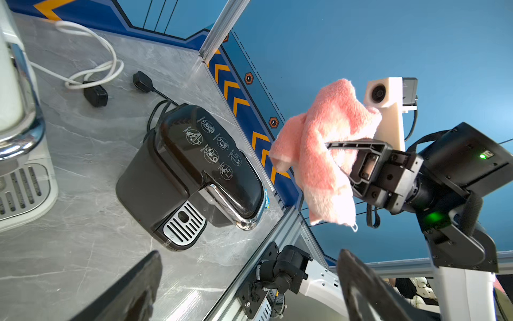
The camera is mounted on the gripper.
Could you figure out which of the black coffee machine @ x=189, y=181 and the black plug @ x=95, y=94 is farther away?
The black plug.

